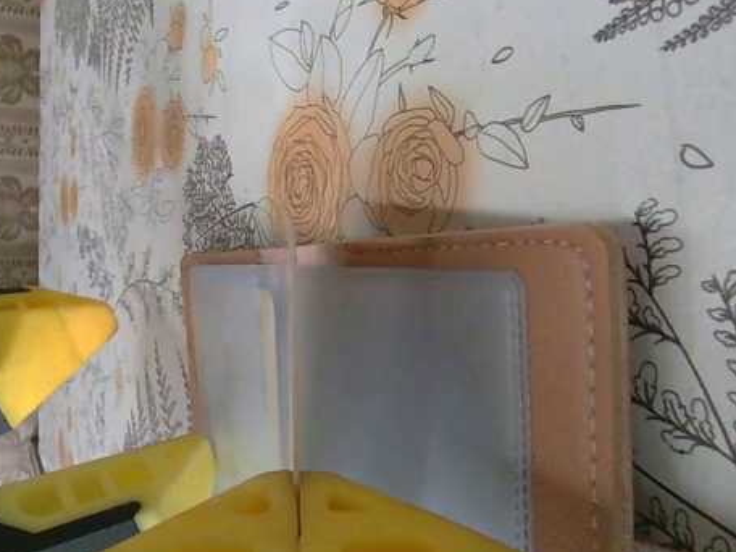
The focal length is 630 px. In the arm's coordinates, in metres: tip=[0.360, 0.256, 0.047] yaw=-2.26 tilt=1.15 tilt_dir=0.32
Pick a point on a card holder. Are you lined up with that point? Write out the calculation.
Card holder: at (452, 365)
Going straight down, the gripper lands at: (437, 479)
Error right in the image ≈ 0.005 m
Error up in the image ≈ 0.020 m
Image right, in the arm's axes = (cos(yaw), sin(yaw)) = (cos(-2.26), sin(-2.26)) = (-0.636, -0.772)
Image up, in the arm's axes = (-sin(yaw), cos(yaw)) = (0.772, -0.636)
Move = error right * image right + error up * image up = 0.005 * (-0.636, -0.772) + 0.020 * (0.772, -0.636) = (0.012, -0.017) m
Target = tip + move = (0.360, 0.256) + (0.012, -0.017) = (0.372, 0.239) m
Length of the move = sqrt(0.012^2 + (-0.017)^2) = 0.021 m
Lined up (within 0.02 m)? 0.021 >= 0.02, so no
